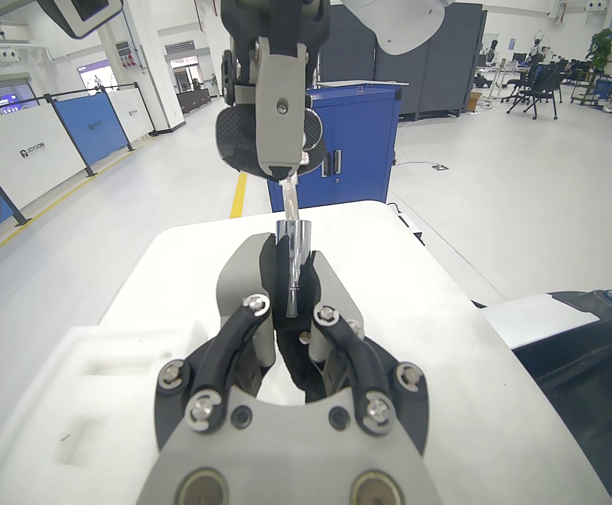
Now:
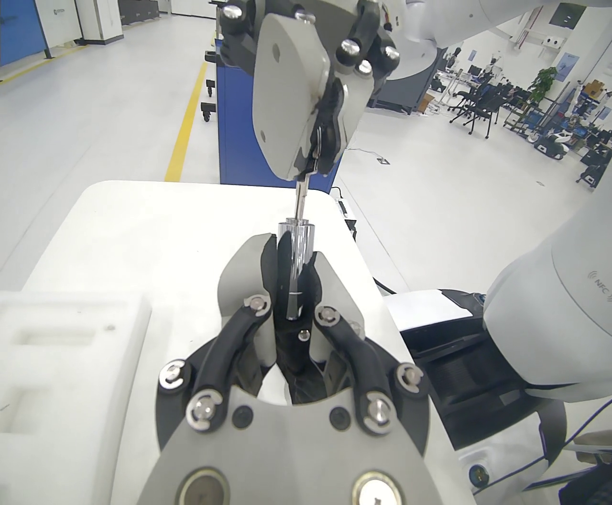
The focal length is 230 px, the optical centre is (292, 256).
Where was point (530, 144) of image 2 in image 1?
[607, 114]
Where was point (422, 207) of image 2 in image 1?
[499, 205]
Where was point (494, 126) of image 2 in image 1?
[560, 105]
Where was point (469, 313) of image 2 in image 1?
[595, 317]
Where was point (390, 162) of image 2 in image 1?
[448, 167]
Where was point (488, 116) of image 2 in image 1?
[550, 96]
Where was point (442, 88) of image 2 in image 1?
[489, 83]
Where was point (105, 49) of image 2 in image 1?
[173, 135]
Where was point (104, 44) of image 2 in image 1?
[172, 132]
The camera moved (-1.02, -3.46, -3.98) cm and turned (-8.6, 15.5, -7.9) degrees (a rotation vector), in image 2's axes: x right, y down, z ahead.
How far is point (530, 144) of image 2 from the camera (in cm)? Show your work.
In image 1: (607, 114)
Lens distortion: too large to triangulate
Depth ≈ 466.0 cm
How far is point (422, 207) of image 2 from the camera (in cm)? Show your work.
In image 1: (499, 205)
Lens distortion: too large to triangulate
Depth ≈ 204.9 cm
